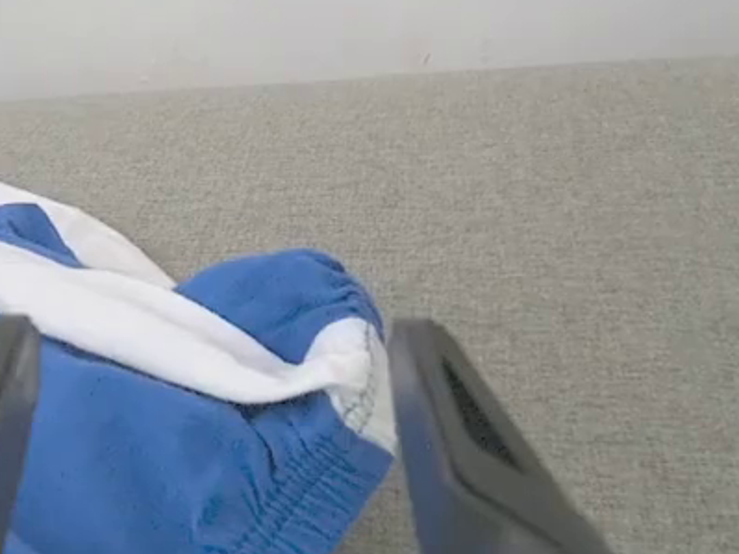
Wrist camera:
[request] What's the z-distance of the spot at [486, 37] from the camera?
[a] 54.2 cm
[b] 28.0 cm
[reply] a
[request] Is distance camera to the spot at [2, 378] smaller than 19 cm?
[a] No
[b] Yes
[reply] b
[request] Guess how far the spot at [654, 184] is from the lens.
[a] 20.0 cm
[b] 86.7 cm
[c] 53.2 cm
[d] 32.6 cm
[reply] d
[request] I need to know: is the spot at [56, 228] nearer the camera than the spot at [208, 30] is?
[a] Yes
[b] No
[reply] a
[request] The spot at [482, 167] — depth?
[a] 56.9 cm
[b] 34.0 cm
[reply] b
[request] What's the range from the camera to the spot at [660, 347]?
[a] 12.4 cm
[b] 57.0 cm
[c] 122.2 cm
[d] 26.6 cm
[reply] d
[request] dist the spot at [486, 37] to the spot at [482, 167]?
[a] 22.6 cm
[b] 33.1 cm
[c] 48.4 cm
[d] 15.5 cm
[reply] a
